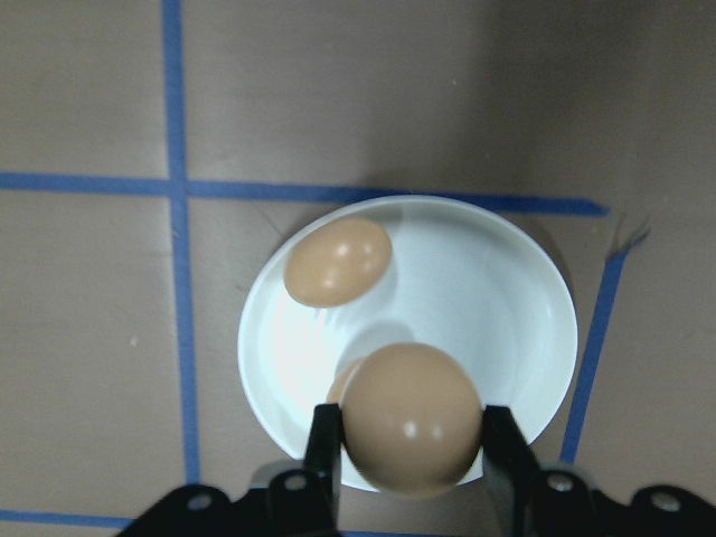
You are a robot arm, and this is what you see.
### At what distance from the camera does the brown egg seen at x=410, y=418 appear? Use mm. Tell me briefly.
The camera is 126 mm from the brown egg seen at x=410, y=418.

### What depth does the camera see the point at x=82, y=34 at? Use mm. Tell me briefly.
Roughly 255 mm.

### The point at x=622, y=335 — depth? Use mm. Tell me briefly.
The depth is 300 mm.

